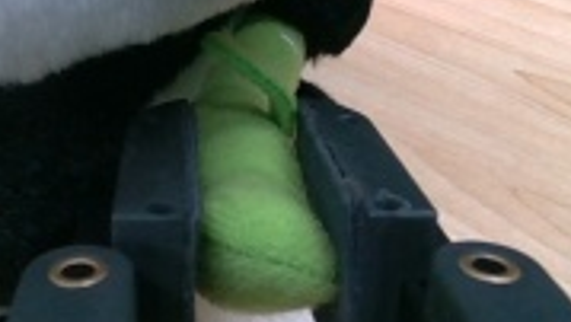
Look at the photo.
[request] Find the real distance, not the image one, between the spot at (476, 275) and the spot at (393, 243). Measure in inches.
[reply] 0.4 in
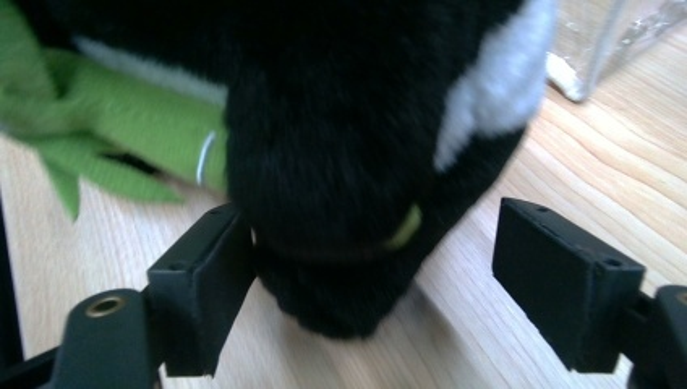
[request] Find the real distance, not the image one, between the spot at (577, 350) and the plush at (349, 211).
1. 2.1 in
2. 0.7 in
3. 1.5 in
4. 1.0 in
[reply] 1
